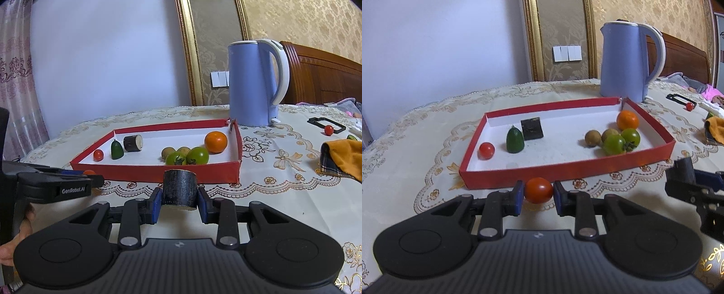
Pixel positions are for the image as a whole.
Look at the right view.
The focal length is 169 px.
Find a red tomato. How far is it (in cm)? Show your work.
Location: (538, 191)
Opposite edges: (539, 177), (539, 204)
Size in pixels = 204 - 177 = 27 px
Real size ≈ 2.3 cm
Distance from the camera = focal length * real size / size in pixels = 169 * 2.3 / 27 = 14.4 cm
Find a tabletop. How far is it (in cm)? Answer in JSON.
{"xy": [418, 144], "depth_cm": 33.6}
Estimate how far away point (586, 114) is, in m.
0.356
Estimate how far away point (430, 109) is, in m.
0.552
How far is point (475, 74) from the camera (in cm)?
85.5
